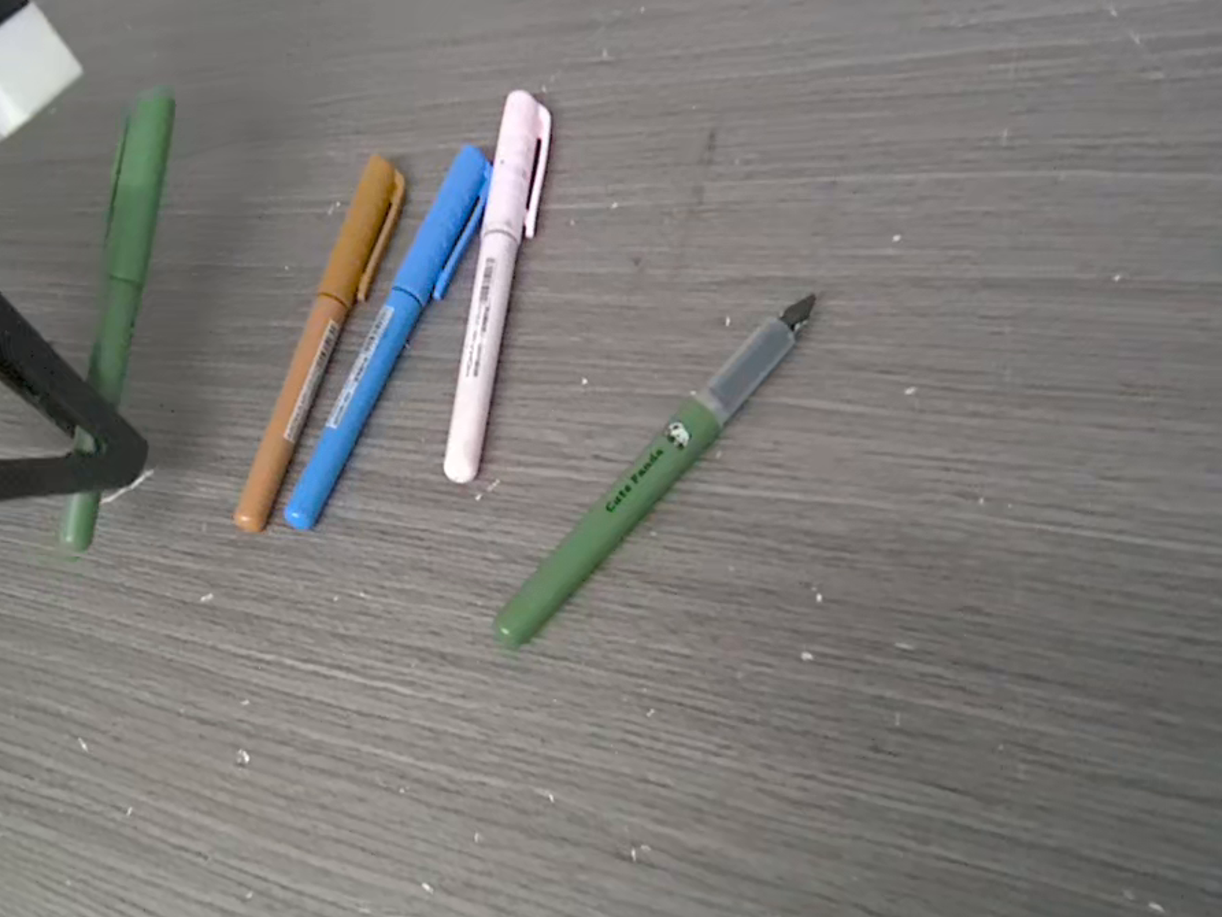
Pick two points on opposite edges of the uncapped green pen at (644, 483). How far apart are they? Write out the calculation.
Physical span ≈ 12.4 cm
Opposite edges: (503, 642), (812, 297)
Apparent span = √((812 - 503)² + (642 - 297)²) = 463 px
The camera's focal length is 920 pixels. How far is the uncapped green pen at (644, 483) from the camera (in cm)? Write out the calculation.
Distance from the camera = focal length × physical span / apparent span = 920 × 12.4 / 463 = 24.6 cm
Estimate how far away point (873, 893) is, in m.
0.20
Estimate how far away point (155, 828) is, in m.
0.27
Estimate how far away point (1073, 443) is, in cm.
22.0
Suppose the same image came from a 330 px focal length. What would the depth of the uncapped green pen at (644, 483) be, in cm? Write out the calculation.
Distance from the camera = focal length × physical span / apparent span = 330 × 12.4 / 463 = 8.8 cm
